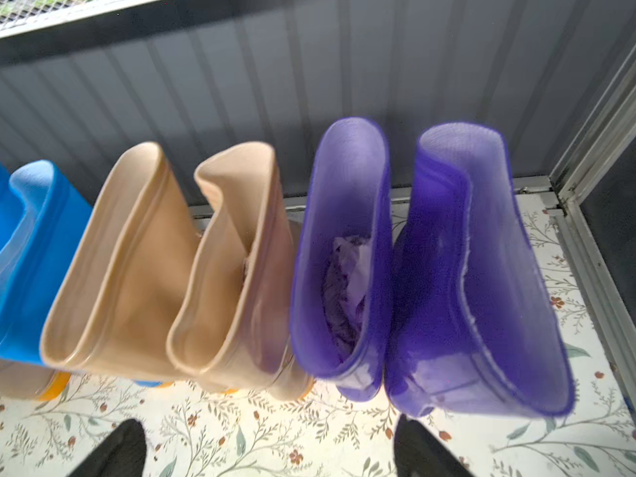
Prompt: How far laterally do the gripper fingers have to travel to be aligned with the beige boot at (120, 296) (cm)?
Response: Left 10.6 cm.

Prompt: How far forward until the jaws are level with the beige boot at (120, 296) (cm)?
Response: 12.4 cm.

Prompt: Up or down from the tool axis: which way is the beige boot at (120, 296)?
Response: Down.

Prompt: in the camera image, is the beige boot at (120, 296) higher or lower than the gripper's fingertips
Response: Higher.

